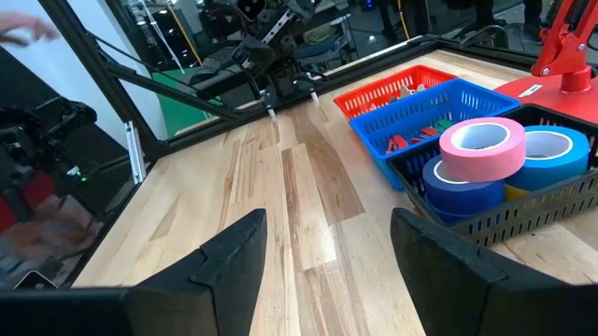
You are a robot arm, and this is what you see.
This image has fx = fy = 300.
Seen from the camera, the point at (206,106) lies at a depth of 72.3 centimetres.
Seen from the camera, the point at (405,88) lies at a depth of 48.1 centimetres.
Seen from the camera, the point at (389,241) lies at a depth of 28.6 centimetres.
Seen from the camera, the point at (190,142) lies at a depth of 75.7 centimetres.
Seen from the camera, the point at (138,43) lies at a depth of 333.5 centimetres.
